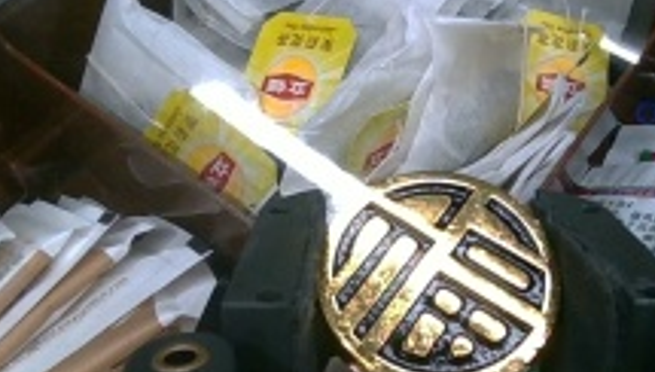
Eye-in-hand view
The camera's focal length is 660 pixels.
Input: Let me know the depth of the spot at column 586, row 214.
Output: That's 0.089 metres.
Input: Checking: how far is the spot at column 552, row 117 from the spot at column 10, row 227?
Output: Straight line: 0.126 metres.
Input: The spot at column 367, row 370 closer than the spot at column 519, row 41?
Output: yes
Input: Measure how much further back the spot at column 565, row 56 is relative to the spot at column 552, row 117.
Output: Roughly 0.027 metres.
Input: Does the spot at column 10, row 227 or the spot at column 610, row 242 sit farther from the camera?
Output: The more distant is the spot at column 10, row 227.
